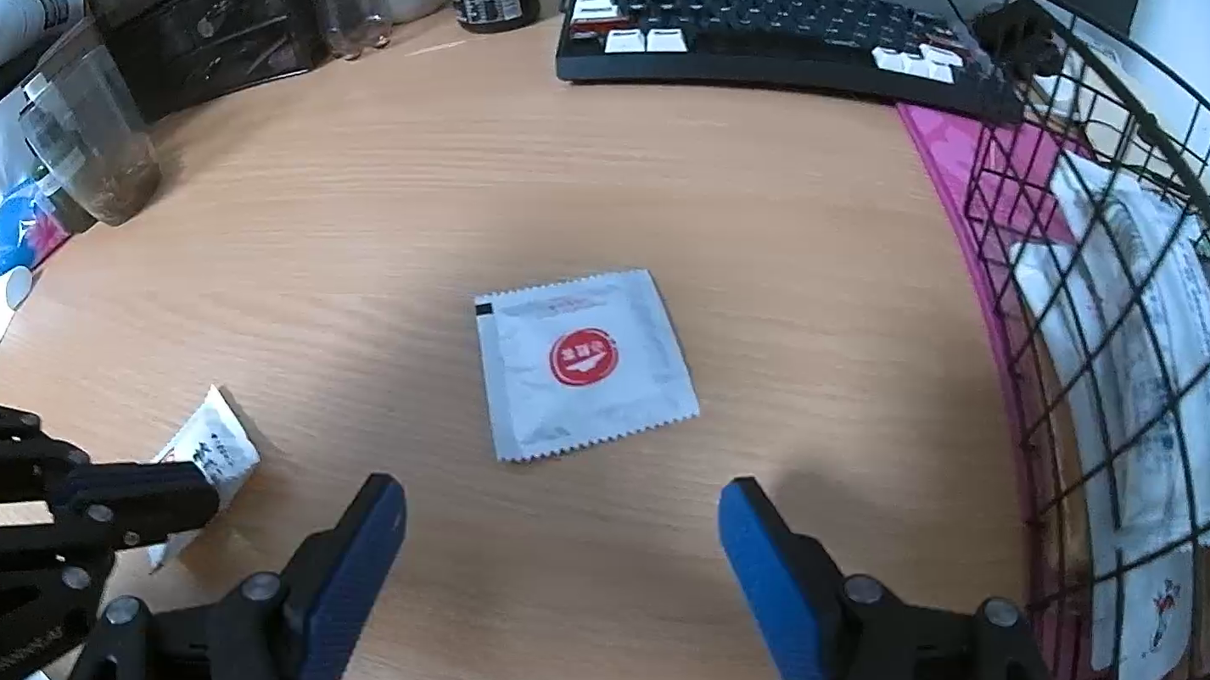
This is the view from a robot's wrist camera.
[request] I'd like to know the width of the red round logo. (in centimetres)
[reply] 2.2 cm
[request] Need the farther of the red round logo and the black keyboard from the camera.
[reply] The black keyboard
